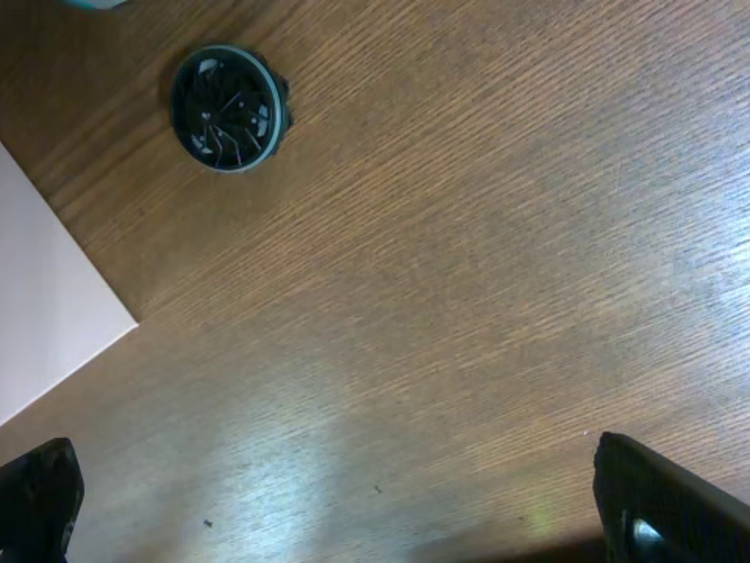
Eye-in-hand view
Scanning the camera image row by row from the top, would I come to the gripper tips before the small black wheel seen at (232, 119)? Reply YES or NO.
NO
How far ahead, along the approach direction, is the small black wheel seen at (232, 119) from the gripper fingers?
6.2 in
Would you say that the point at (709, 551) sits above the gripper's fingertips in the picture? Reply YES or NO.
NO
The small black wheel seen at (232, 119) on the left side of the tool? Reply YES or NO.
YES
